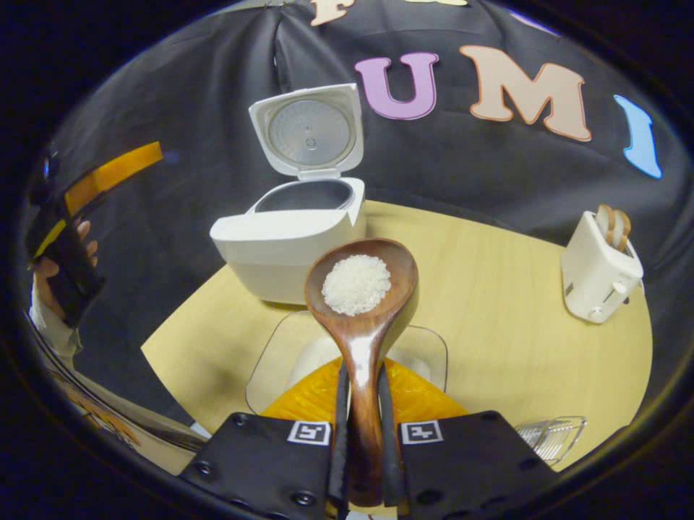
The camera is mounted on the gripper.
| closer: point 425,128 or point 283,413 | point 283,413 |
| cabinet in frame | no |
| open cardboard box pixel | no open cardboard box in this image |
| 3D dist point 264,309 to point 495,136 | 29.1 in |
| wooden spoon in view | yes |
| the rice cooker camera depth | 11.1 in |
